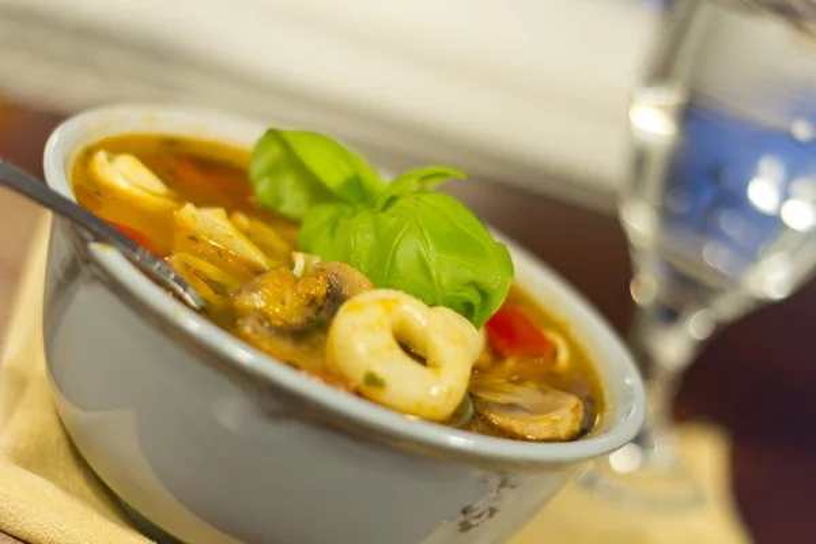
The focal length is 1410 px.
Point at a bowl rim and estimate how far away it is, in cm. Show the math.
Location: (309, 385)
Endpoints: (44, 169), (611, 450)
Size in the image = sqrt((611 - 44)**2 + (450 - 169)**2) = 633 px
Real size ~ 11.8 cm
Distance = focal length * real size / size in the image = 1410 * 11.8 / 633 = 26.3 cm
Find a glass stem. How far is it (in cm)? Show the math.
Location: (664, 373)
Endpoints: (652, 469), (672, 309)
Size in the image = sqrt((672 - 652)**2 + (469 - 309)**2) = 161 px
Real size ~ 5.6 cm
Distance = focal length * real size / size in the image = 1410 * 5.6 / 161 = 49.0 cm
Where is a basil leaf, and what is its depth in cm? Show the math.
Location: (418, 250)
Endpoints: (306, 218), (510, 278)
Size in the image = sqrt((510 - 306)**2 + (278 - 218)**2) = 213 px
Real size ~ 4.5 cm
Distance = focal length * real size / size in the image = 1410 * 4.5 / 213 = 29.8 cm
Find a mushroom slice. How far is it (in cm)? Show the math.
Location: (301, 294)
Endpoints: (233, 305), (370, 283)
Size in the image = sqrt((370 - 233)**2 + (305 - 283)**2) = 139 px
Real size ~ 2.8 cm
Distance = focal length * real size / size in the image = 1410 * 2.8 / 139 = 28.4 cm
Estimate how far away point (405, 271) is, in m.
0.299
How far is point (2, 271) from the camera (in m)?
0.370
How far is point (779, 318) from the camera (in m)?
0.594
